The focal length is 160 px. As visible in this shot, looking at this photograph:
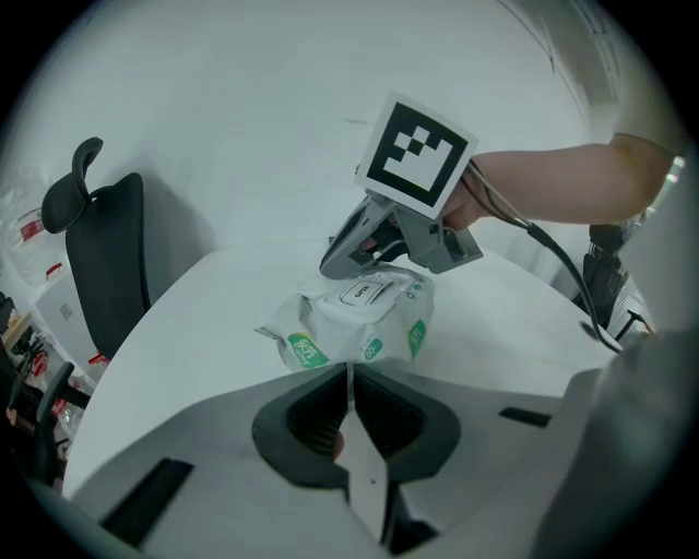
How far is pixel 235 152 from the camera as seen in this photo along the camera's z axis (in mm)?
296

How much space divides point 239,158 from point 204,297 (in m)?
0.343

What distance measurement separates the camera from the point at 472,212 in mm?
140

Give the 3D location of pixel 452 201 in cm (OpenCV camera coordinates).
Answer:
(9.6, -7.4, 13.0)

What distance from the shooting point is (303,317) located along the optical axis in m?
0.146

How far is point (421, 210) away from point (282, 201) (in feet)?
1.281

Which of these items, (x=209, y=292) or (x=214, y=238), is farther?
(x=214, y=238)

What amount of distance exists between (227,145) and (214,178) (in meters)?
0.090

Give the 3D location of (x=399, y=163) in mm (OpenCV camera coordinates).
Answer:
(35, -82, 98)

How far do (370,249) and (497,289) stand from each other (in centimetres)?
33.7

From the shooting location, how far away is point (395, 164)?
0.099 metres

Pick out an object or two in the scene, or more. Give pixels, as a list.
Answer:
- lid (366, 289)

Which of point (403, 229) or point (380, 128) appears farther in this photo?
point (403, 229)

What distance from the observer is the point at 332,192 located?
0.404 meters

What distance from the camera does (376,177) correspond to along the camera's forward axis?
4.17 inches

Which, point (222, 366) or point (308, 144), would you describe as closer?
point (222, 366)

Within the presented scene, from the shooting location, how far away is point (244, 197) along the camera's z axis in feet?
1.178

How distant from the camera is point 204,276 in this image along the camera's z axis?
0.905 ft
